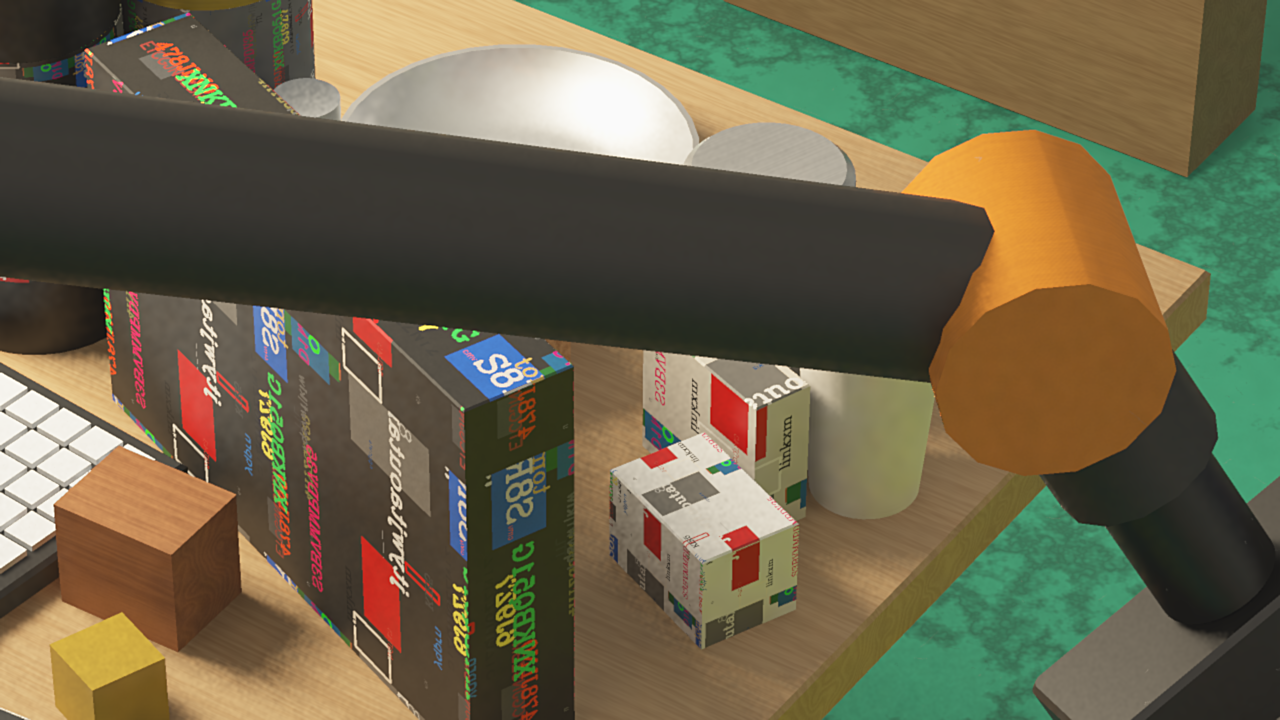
camera depth of the block located at <148, 547>: 1.9 meters.
nearer to lens (point <1021, 328> / point <293, 47>): Point <1021, 328>.
depth of the box located at <366, 451>: 1.8 meters.
depth to the cube located at <109, 674>: 1.8 meters.
sensor-to-point <808, 690> distance: 1.9 meters.
camera-nearest of point <1153, 347> and point <88, 465>: Point <1153, 347>.
depth at point <697, 117>: 2.2 meters.
distance from the box located at <366, 451> to the block located at <148, 547>: 0.1 meters.
